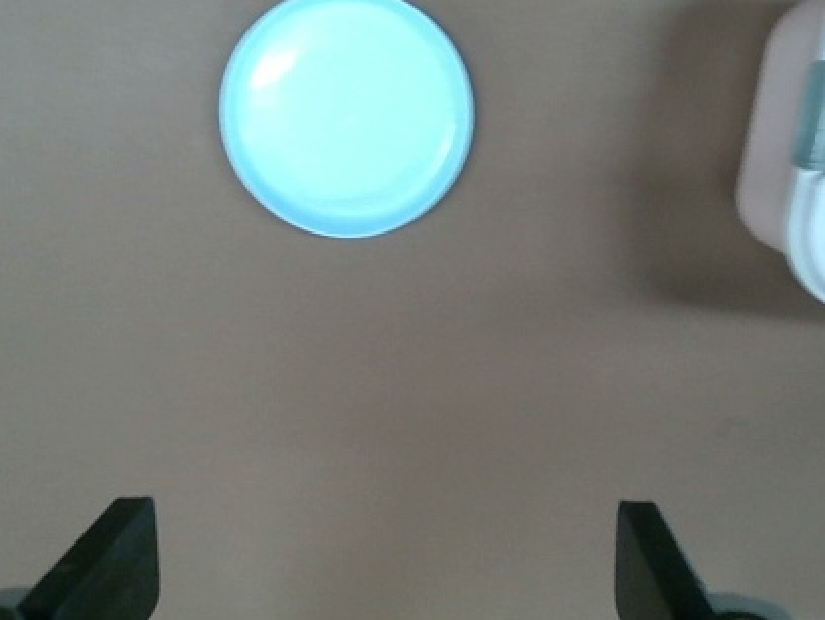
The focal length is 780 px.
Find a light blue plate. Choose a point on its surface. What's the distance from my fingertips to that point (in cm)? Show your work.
Where the fingertips would meet: at (385, 545), depth ~ 16.4 cm
Light blue plate: at (345, 105), depth ~ 59.3 cm
Forward = object depth - fingertip depth = 59.3 - 16.4 = 42.9 cm
Right of the fingertips ~ -5.8 cm
Down from the fingertips ~ -17.2 cm
Straight-line distance = sqrt(forward**2 + right**2 + down**2) = sqrt(42.9**2 + (-5.8)**2 + (-17.2)**2) = 46.6 cm
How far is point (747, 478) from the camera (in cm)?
68.3
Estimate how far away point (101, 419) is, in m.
0.637
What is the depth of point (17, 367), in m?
0.625
